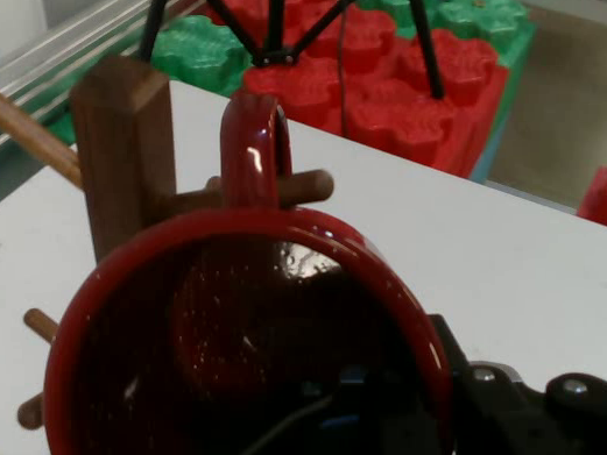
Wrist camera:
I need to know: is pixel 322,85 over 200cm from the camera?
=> No
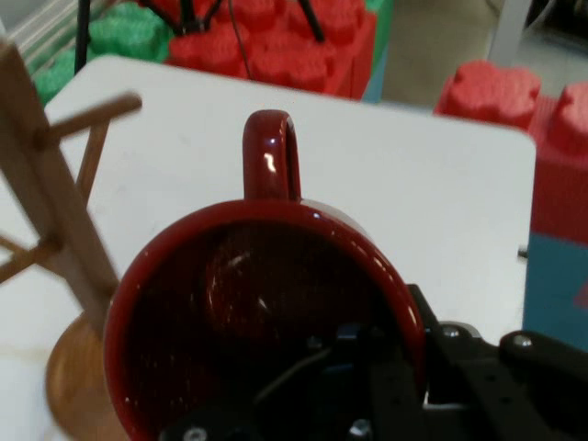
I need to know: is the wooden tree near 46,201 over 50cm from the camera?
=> No
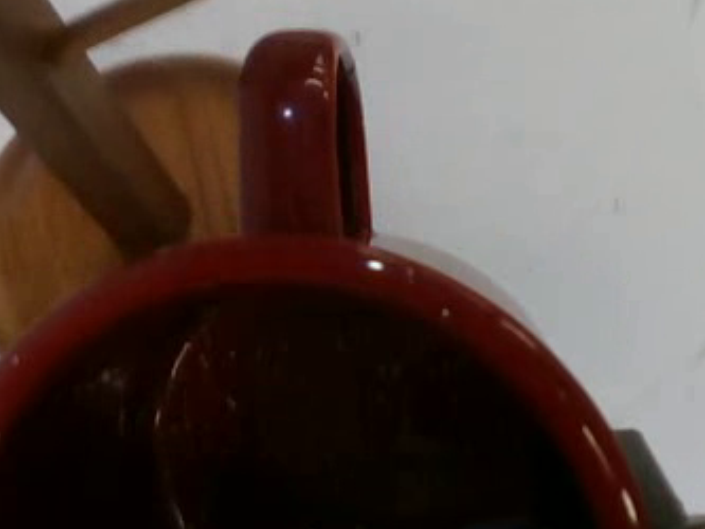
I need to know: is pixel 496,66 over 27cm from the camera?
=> Yes
